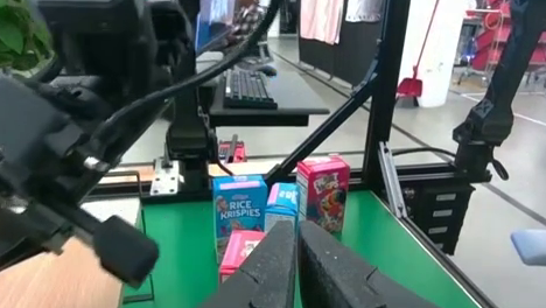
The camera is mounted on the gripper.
Checking: how far is pixel (501, 233) from pixel (231, 198)?
[A] 408 cm
[B] 124 cm
[C] 225 cm
Answer: C
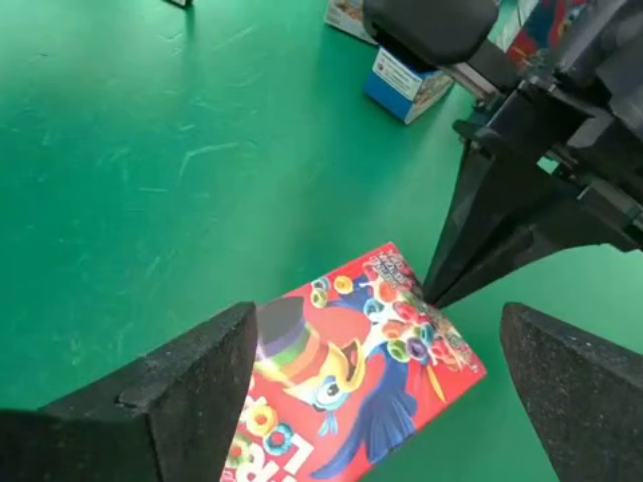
Checking: how far is pixel (607, 283) from pixel (324, 204)?
[A] 11 cm
[B] 6 cm
[C] 19 cm
[D] 3 cm
Answer: C
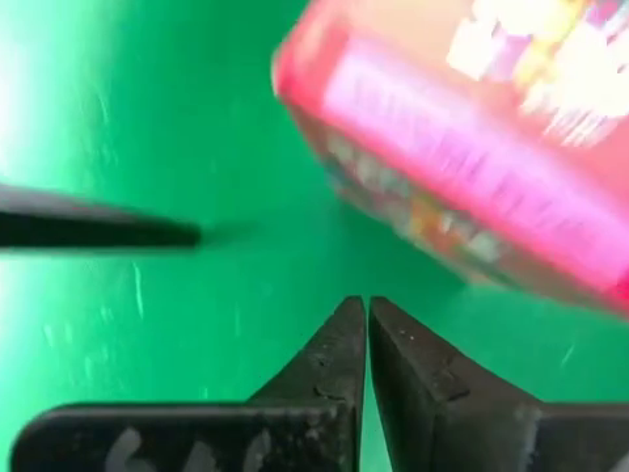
Checking: how far is pixel (229, 57) from pixel (57, 366)?
[A] 6 cm
[B] 10 cm
[C] 17 cm
Answer: C
